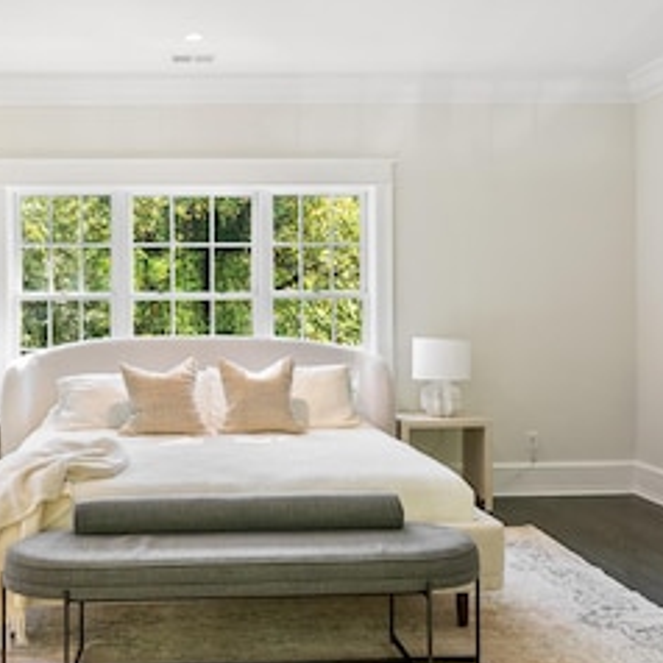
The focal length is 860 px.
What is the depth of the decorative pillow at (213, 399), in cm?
499.6
